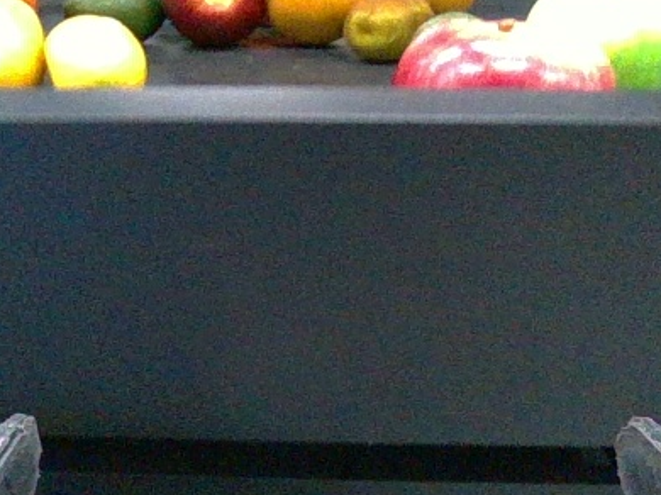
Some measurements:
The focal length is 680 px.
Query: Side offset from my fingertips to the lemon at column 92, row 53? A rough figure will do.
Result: Just about 12 cm to the left.
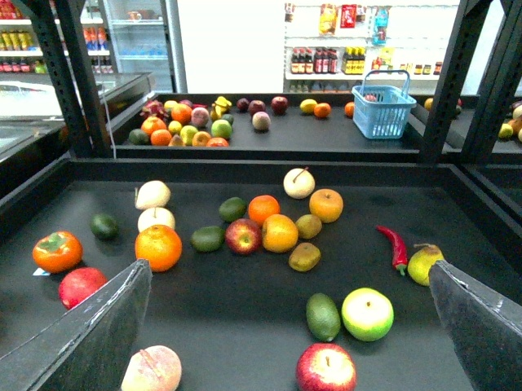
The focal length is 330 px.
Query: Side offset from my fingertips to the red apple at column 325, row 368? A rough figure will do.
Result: Just about 8 cm to the right.
